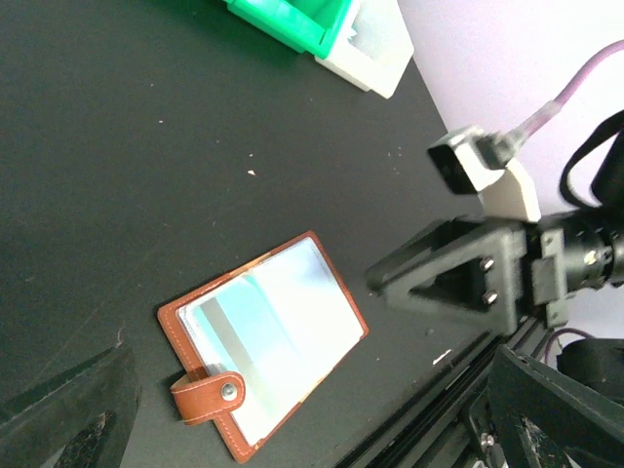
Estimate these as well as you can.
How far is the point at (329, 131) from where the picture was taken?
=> About 426 millimeters.
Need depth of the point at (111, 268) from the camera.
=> About 217 millimeters.
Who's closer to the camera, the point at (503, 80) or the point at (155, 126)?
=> The point at (155, 126).
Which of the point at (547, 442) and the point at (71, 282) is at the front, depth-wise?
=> The point at (547, 442).
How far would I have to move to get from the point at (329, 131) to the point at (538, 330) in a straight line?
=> About 469 millimeters.
